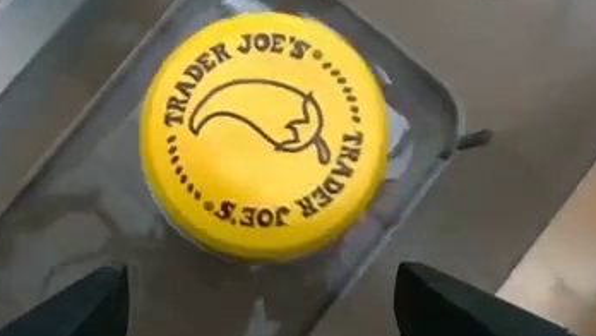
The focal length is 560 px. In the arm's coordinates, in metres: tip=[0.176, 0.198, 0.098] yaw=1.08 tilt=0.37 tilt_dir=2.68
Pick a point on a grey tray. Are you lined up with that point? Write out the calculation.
Grey tray: at (530, 36)
Spot straight below the gripper: (249, 239)
Error right in the image ~ 0.118 m
Error up in the image ~ 0.086 m
Image right, in the arm's axes = (cos(yaw), sin(yaw)) = (cos(1.08), sin(1.08)) = (0.471, 0.882)
Image up, in the arm's axes = (-sin(yaw), cos(yaw)) = (-0.882, 0.471)
Move = error right * image right + error up * image up = 0.118 * (0.471, 0.882) + 0.086 * (-0.882, 0.471) = (-0.020, 0.145) m
New position = tip + move = (0.176, 0.198) + (-0.020, 0.145) = (0.156, 0.343) m
Length of the move = sqrt((-0.020)**2 + 0.145**2) = 0.146 m
Lined up (within 0.02 m)? 0.146 >= 0.02, so no
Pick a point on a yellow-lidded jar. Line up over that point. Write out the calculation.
Yellow-lidded jar: at (262, 136)
Spot straight below the gripper: (249, 239)
Error right in the image ~ -0.003 m
Error up in the image ~ 0.029 m
Image right, in the arm's axes = (cos(yaw), sin(yaw)) = (cos(1.08), sin(1.08)) = (0.471, 0.882)
Image up, in the arm's axes = (-sin(yaw), cos(yaw)) = (-0.882, 0.471)
Move = error right * image right + error up * image up = -0.003 * (0.471, 0.882) + 0.029 * (-0.882, 0.471) = (-0.027, 0.011) m
New position = tip + move = (0.176, 0.198) + (-0.027, 0.011) = (0.149, 0.209) m
Length of the move = sqrt((-0.027)**2 + 0.011**2) = 0.029 m
Lined up before moving (within 0.02 m)? 0.029 >= 0.02, so no
